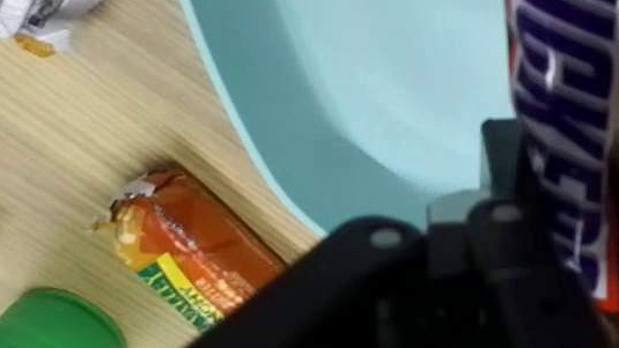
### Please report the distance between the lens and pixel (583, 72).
11.9 cm

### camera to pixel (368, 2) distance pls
26.4 cm

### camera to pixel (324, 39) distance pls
27.7 cm

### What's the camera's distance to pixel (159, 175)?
32.4 cm

